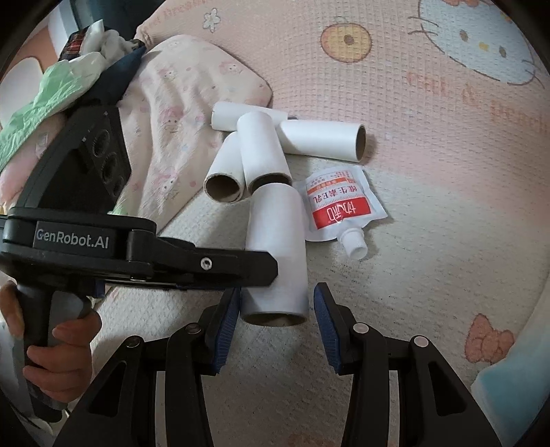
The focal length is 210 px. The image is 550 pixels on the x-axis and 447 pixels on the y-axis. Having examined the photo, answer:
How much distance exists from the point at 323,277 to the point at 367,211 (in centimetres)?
6.8

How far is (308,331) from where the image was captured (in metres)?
0.134

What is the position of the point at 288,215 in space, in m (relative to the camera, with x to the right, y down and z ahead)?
(0.010, -0.009, 0.147)

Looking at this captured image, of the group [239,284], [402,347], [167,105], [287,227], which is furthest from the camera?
[167,105]

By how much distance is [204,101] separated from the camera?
251mm

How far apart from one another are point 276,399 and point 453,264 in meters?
0.166

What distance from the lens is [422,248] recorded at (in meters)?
0.141

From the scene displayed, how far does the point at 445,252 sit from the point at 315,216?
0.397 feet

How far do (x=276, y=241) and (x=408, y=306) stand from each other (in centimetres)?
10.5

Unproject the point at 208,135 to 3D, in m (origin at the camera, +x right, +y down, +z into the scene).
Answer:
(-0.086, -0.121, 0.249)

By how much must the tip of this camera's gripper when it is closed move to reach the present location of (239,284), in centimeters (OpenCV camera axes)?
(-1.9, -0.8, -2.7)

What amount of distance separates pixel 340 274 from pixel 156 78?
1.238 feet

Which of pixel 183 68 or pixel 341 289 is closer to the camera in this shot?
pixel 341 289

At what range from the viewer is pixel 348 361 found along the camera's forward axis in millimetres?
62

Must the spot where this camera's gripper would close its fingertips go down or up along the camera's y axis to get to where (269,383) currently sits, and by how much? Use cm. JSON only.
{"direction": "down", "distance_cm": 6.9}

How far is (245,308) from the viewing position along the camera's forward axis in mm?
114

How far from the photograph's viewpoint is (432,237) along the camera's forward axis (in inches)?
5.62

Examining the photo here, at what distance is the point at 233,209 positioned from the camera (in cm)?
21.8

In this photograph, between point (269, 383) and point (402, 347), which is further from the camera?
point (269, 383)

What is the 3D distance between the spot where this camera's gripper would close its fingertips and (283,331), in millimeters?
39

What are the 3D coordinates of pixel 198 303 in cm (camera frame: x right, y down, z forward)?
(-6.4, 6.4, 16.3)

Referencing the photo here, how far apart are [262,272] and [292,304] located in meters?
0.025

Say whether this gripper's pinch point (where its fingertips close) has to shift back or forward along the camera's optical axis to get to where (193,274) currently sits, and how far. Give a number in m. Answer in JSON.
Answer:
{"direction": "back", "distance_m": 0.041}

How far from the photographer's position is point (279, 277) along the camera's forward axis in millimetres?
119

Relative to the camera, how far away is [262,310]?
0.359 feet

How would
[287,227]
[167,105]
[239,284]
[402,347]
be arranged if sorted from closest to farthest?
[402,347]
[239,284]
[287,227]
[167,105]

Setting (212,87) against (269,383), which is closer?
(269,383)
